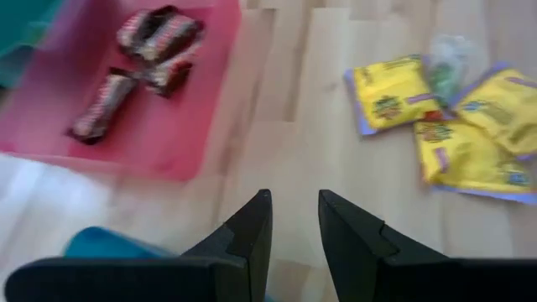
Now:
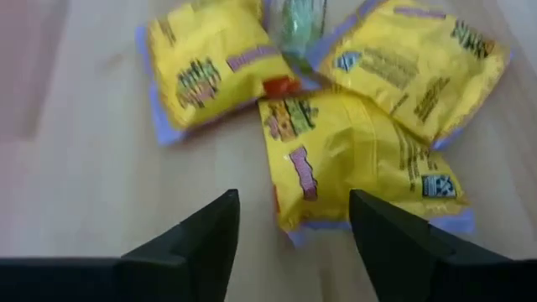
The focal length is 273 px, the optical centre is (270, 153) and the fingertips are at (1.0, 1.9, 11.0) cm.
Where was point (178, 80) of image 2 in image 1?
[374, 104]
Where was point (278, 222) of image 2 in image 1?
[422, 181]
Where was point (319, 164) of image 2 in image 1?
[451, 157]
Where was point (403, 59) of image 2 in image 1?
[507, 110]
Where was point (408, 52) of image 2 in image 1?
[511, 106]
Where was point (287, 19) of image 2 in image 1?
[435, 77]
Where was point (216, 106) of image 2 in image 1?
[396, 121]
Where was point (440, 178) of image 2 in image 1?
[520, 174]
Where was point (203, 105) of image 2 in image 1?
[390, 119]
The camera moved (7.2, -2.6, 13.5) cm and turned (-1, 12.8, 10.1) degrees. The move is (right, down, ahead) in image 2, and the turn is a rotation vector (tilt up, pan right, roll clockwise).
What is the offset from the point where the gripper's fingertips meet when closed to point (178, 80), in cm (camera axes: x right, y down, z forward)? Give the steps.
In image 1: (374, 104)
Lens distortion: small
Corrected for the turn = (374, 104) rotated by (1, -12.8, -10.1) degrees = (299, 90)
Disparity in x = 299 - 178 = 121 px
Pixels from centre = 299 - 270 = 29 px
Depth = (focal length * move right - pixels from centre * move ahead) / disparity = (273 * 7.2 - 29 * 13.5) / 121 = (1965.6 - 391.5) / 121 = 1574.1 / 121 = 13.0 cm
Right of the camera = (x - centre x) * depth / focal length = (178 - 270) * 13.0 / 273 = -4.4 cm
Down from the camera = (y - centre y) * depth / focal length = (80 - 153) * 13.0 / 273 = -3.5 cm
Offset = (right, down, depth) - fingertips = (-4.4, -3.5, 13.0) - (1.0, 1.9, 11.0) = (-5.4, -5.4, 2.0) cm
Would the fingertips close on that exact spot? no
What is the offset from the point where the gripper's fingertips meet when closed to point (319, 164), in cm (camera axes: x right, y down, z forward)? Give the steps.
In image 1: (451, 157)
Lens distortion: small
Corrected for the turn = (451, 157) rotated by (1, -12.8, -10.1) degrees = (372, 129)
Disparity in x = 372 - 319 = 53 px
Pixels from centre = 372 - 270 = 102 px
Depth = (focal length * move right - pixels from centre * move ahead) / disparity = (273 * 7.2 - 102 * 13.5) / 53 = (1965.6 - 1377) / 53 = 588.6 / 53 = 11.1 cm
Right of the camera = (x - centre x) * depth / focal length = (319 - 270) * 11.1 / 273 = 2.0 cm
Down from the camera = (y - centre y) * depth / focal length = (164 - 153) * 11.1 / 273 = 0.4 cm
Offset = (right, down, depth) - fingertips = (2.0, 0.4, 11.1) - (1.0, 1.9, 11.0) = (1.0, -1.5, 0.1) cm
Would the fingertips close on that exact spot? maybe
